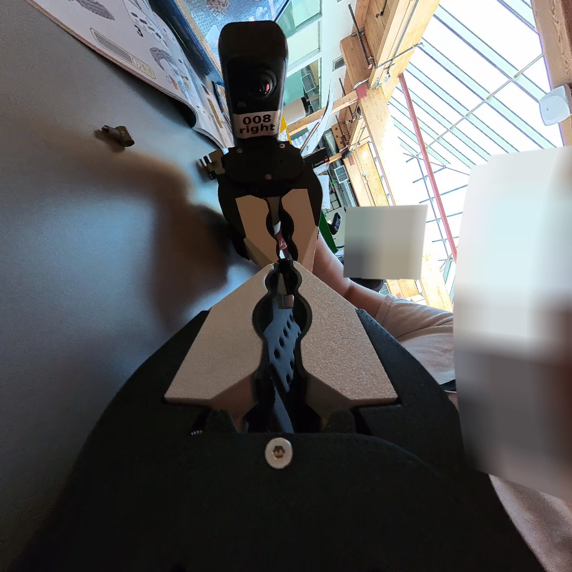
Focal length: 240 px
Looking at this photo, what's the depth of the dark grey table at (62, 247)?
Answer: 0.087 m
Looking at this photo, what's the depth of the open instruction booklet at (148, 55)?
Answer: 0.189 m
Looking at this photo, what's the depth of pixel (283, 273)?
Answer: 0.144 m
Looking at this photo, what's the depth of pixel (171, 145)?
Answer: 0.198 m
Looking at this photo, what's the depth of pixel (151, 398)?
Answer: 0.065 m
